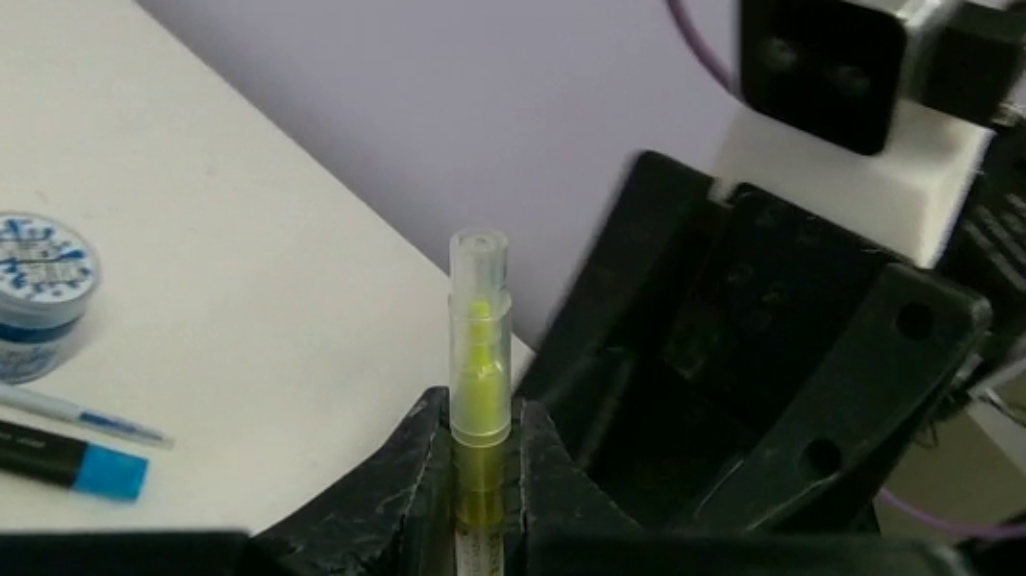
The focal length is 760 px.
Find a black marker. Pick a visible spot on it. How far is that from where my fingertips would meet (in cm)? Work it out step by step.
Where the fingertips would meet: at (484, 414), depth ≈ 14.9 cm
Black marker: at (39, 456), depth ≈ 37.8 cm
Ahead = object depth − fingertip depth = 37.8 − 14.9 = 22.9 cm
Right of the fingertips ≈ -23.5 cm
Down from the fingertips ≈ 4.7 cm
Distance = √(ahead² + right² + down²) = √(22.9² + (-23.5)² + 4.7²) = 33.1 cm
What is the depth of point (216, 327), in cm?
52.5
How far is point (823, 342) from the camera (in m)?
0.170
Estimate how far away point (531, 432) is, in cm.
11.9
